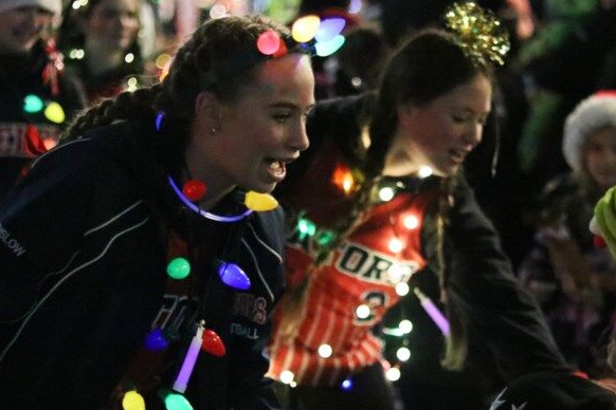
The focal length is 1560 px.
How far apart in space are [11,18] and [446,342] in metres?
2.16

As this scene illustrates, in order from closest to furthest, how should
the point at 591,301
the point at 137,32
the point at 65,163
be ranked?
1. the point at 65,163
2. the point at 591,301
3. the point at 137,32

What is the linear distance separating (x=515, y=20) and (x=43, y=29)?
12.9 ft

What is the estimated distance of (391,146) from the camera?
4.97 metres

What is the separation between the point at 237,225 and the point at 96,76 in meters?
3.90

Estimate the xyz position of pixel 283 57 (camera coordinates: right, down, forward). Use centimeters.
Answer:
(-6, -35, 373)

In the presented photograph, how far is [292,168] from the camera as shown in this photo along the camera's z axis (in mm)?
4902

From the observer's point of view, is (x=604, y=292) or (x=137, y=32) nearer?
(x=604, y=292)

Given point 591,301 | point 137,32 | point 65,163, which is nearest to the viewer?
point 65,163

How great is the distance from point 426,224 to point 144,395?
5.28ft

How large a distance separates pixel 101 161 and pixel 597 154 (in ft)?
10.8

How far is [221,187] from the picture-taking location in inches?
147

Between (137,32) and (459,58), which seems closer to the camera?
(459,58)

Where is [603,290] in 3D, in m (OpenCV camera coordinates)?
(1.24, 0.36, 6.52)

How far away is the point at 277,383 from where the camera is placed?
16.8 feet

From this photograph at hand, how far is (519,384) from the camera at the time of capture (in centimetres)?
347

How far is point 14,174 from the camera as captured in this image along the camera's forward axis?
6.16 metres

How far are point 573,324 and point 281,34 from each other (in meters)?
3.19

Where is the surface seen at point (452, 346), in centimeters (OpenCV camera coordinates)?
(50, 49, 539)

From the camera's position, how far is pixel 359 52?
25.6 feet

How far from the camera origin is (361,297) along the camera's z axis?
200 inches

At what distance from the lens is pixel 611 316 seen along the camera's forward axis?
6.46 metres
